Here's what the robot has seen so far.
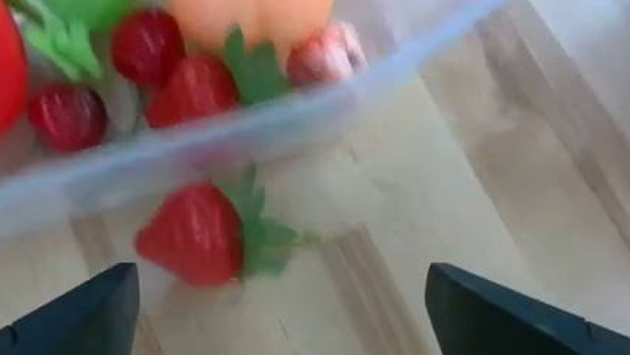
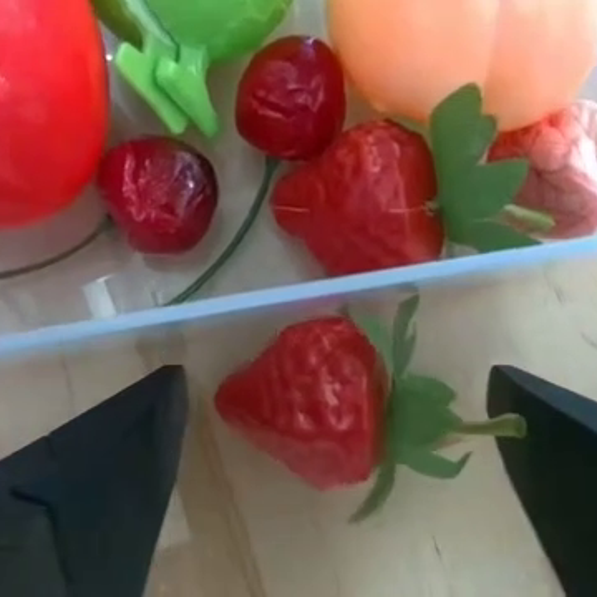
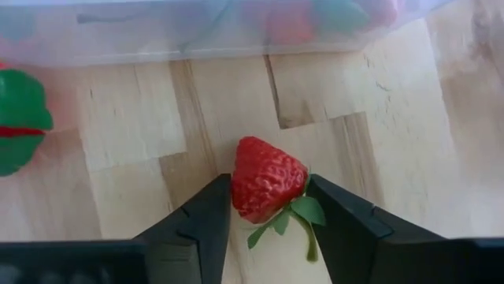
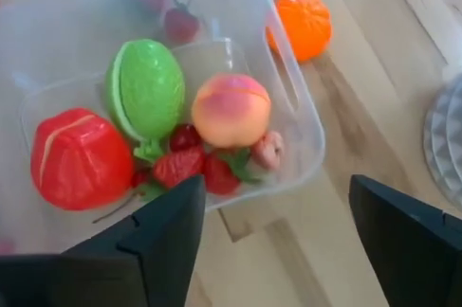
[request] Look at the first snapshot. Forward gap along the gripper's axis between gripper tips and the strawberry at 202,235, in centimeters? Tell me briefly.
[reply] 2.5 cm or so.
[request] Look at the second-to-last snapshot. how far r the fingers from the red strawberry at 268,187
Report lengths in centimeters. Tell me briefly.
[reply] Roughly 1.3 cm.
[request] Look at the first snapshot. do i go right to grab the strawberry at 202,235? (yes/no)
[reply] No.
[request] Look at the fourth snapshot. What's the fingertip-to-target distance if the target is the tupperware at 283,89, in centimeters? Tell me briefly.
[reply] My estimate: 15.1 cm.
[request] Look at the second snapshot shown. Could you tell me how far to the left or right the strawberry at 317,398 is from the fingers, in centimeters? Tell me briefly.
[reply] Just about 0.8 cm to the left.
